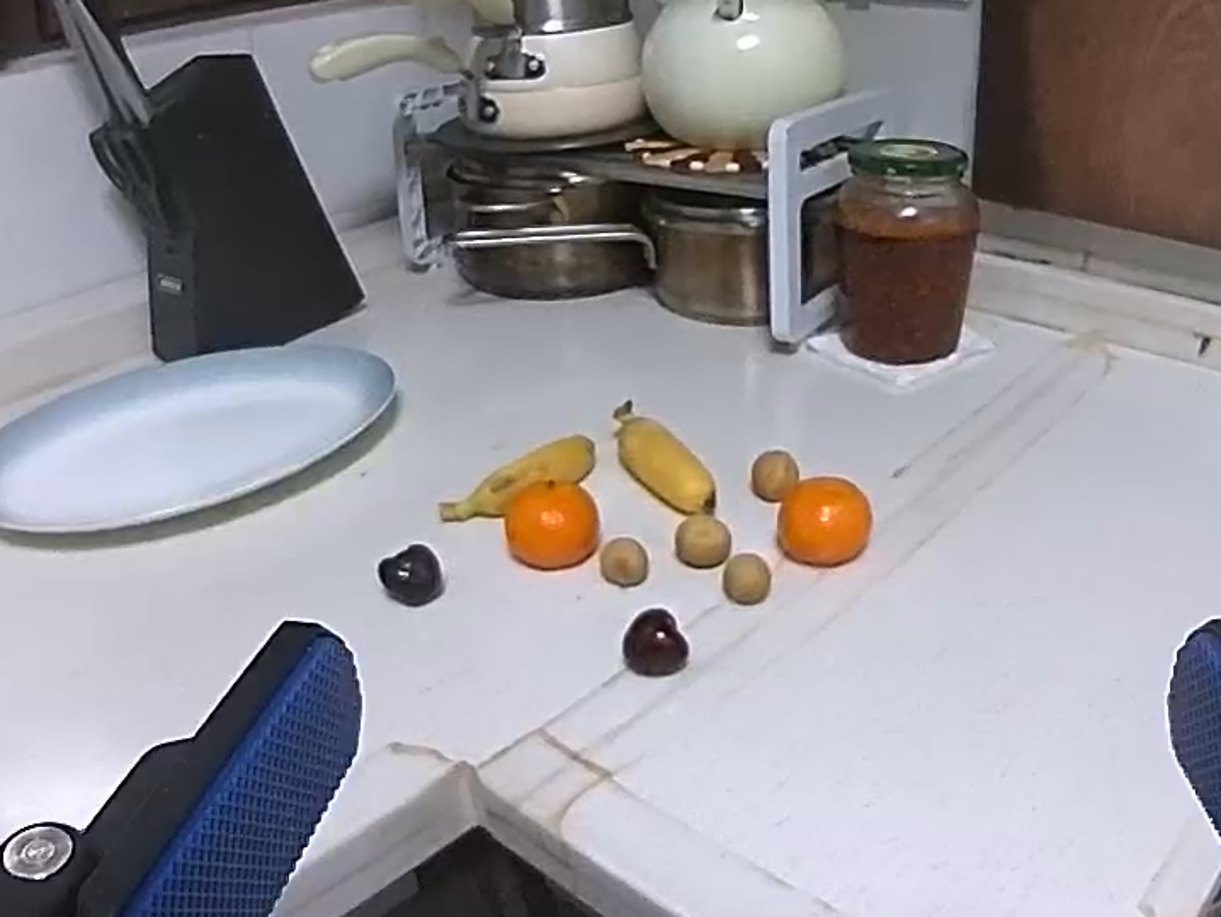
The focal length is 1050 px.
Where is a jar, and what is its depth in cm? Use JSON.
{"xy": [912, 222], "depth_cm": 69.2}
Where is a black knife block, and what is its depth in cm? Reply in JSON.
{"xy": [250, 267], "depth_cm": 73.8}
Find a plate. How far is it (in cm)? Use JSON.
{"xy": [184, 436], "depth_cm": 62.5}
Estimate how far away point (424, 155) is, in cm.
89.1
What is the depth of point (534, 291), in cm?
86.7
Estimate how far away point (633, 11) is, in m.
0.925
